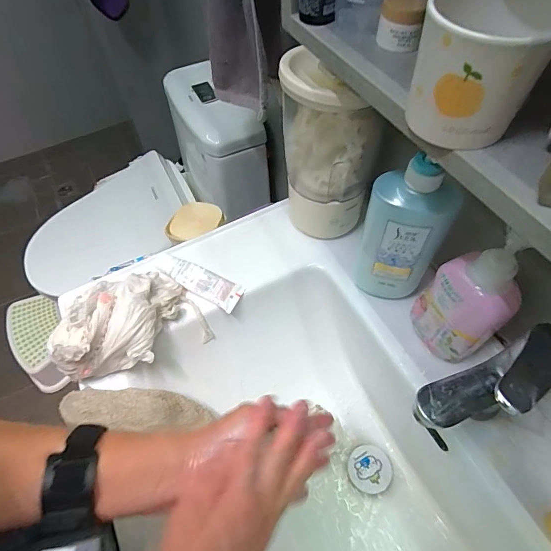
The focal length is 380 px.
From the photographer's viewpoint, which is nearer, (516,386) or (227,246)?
(516,386)

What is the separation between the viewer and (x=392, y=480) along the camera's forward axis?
1.769 ft

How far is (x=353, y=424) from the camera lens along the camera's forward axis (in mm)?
601

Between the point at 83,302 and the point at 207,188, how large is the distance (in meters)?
0.78

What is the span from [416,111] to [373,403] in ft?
1.54

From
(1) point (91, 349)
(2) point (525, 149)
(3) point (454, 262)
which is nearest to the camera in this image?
(2) point (525, 149)

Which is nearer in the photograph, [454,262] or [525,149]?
[525,149]

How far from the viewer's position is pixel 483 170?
239 millimetres

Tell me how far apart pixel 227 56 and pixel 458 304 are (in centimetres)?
51.3

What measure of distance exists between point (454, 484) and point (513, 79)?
0.52 m

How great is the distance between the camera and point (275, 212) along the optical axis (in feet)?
2.06

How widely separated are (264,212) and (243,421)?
1.258 feet

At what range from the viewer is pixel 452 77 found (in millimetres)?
217

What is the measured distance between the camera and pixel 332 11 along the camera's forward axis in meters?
0.34

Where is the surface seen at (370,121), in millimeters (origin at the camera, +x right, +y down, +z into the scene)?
(110, -178, 437)

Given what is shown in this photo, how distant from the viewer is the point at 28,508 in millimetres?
276

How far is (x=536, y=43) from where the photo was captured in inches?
7.56

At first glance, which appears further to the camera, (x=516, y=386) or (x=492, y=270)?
(x=492, y=270)

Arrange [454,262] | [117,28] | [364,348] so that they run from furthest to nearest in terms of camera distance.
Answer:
[117,28] > [364,348] > [454,262]

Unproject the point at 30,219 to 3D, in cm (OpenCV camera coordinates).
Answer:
(-118.1, -26.8, 182.4)

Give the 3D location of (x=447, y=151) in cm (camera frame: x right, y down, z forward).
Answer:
(11.6, -8.4, 25.7)

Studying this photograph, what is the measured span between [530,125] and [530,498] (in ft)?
1.31

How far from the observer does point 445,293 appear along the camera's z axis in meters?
0.41
